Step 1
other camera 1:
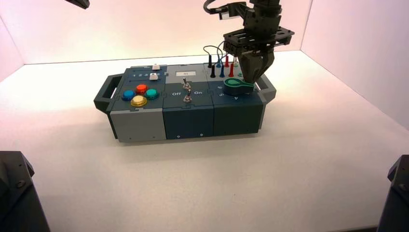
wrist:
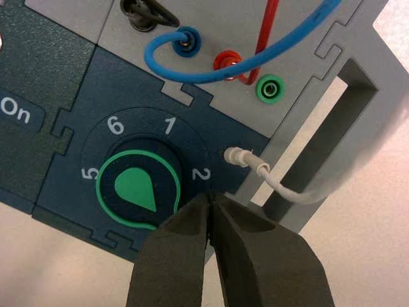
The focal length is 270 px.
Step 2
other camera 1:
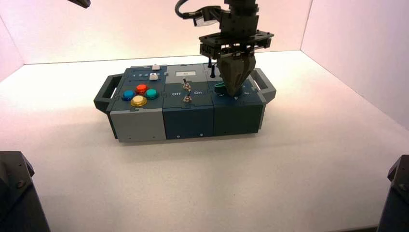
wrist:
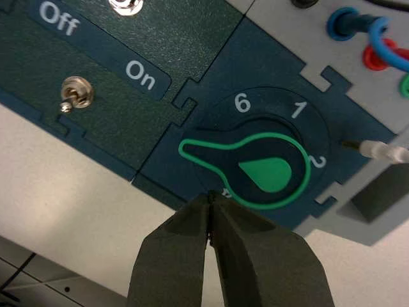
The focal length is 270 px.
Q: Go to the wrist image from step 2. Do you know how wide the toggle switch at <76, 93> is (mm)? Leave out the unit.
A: 16
